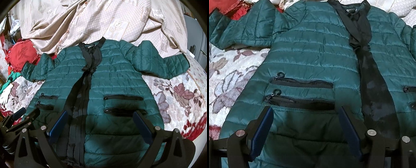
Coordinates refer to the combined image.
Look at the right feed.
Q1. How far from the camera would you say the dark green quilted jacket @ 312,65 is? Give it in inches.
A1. 9.8in.

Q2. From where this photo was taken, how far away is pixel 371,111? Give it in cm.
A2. 18.4cm.

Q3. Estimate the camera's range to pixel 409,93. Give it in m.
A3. 0.202m.

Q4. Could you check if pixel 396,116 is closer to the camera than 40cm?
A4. Yes.

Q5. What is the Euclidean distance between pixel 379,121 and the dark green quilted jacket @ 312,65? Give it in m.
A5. 0.162m.

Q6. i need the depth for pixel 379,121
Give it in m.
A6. 0.174m.

